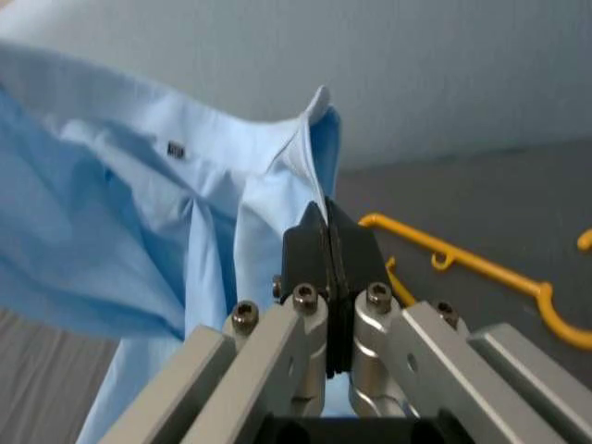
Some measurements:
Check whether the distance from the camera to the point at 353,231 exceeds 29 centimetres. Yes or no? no
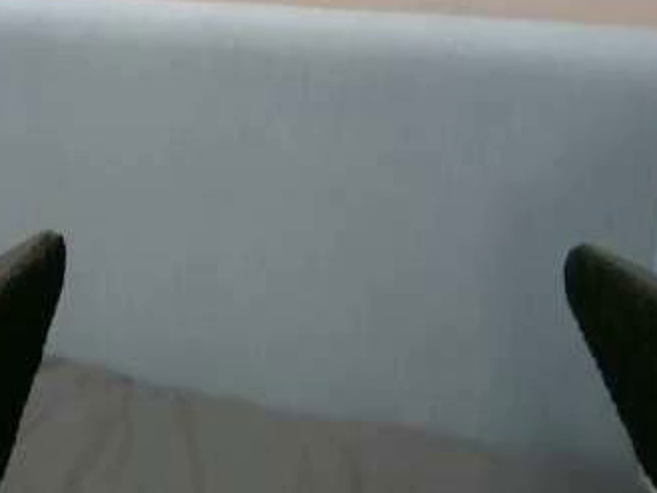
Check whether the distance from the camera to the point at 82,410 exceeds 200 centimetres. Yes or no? no
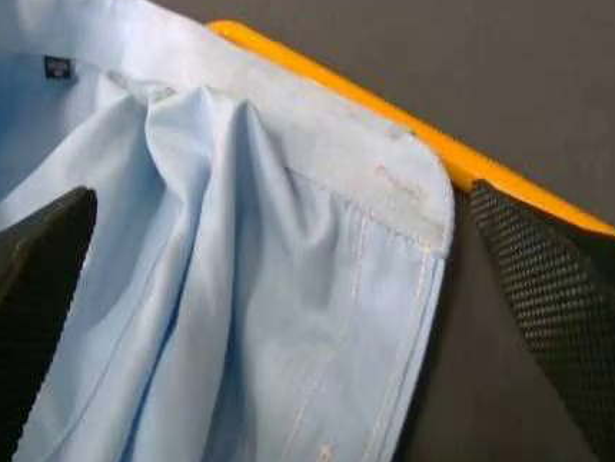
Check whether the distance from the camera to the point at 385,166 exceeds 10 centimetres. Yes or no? yes
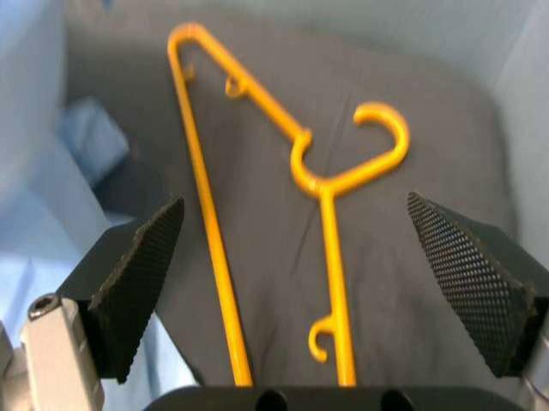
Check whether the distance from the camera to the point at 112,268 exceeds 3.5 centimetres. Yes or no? yes
